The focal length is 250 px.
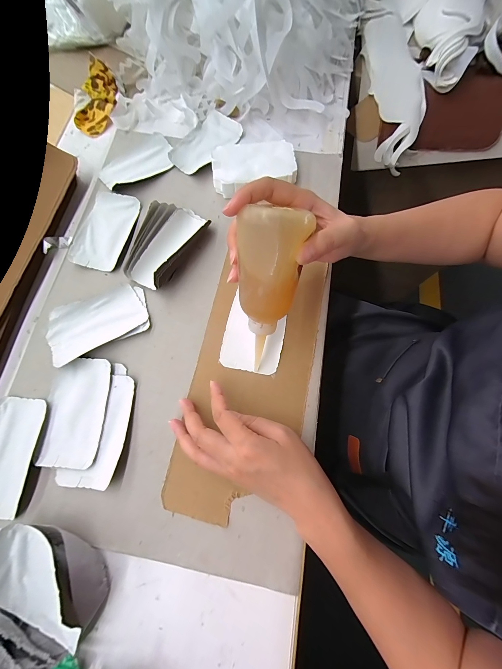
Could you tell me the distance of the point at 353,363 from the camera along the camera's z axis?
404 millimetres

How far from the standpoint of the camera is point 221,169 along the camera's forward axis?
13.99 inches

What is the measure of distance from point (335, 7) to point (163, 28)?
0.270m

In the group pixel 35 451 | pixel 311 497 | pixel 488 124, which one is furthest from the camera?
pixel 488 124

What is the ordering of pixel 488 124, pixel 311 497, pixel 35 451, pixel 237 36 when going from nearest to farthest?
pixel 311 497 → pixel 35 451 → pixel 237 36 → pixel 488 124

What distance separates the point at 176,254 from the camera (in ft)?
1.036

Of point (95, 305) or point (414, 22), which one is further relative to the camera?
point (414, 22)

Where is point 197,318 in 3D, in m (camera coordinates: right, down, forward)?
(-0.069, -0.020, 0.324)

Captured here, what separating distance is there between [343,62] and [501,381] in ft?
1.770

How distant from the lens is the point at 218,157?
36.1cm

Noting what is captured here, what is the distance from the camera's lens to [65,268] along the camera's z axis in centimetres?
33.4

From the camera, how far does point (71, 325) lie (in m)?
0.313

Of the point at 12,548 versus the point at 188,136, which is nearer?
the point at 12,548

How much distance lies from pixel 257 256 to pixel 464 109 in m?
0.555

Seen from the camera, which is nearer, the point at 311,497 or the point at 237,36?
the point at 311,497

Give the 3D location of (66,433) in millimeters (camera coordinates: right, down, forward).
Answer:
(-207, 111, 283)

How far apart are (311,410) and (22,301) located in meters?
0.388

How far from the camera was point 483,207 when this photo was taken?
11.48 inches

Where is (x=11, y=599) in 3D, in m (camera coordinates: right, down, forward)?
(-0.224, 0.247, 0.235)

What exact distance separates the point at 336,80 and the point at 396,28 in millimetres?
227

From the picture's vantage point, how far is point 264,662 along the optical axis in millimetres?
223

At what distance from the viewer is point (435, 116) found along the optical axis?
0.451 meters

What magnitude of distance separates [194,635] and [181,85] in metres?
0.711
